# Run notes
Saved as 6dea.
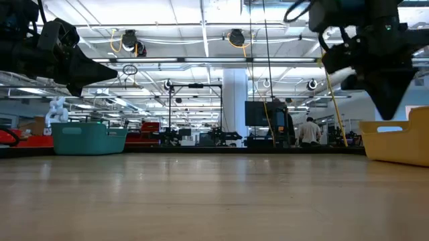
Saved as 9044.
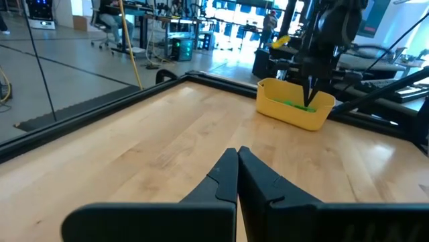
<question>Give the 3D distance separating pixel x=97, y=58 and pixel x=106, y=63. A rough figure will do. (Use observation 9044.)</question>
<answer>1 ft</answer>
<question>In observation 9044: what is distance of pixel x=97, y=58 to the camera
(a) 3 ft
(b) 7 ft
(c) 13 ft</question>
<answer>(c)</answer>
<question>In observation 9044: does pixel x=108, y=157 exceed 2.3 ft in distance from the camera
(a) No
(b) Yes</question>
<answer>(a)</answer>
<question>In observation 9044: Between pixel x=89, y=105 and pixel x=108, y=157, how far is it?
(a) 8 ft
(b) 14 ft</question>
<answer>(a)</answer>
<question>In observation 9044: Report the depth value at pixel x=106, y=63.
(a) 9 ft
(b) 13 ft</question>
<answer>(b)</answer>
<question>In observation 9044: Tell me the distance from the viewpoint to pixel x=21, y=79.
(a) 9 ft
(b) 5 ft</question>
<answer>(a)</answer>
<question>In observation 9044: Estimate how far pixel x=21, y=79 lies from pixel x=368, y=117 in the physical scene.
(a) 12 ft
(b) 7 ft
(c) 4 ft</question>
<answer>(a)</answer>
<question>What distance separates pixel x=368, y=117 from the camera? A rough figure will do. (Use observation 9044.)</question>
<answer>2 ft</answer>
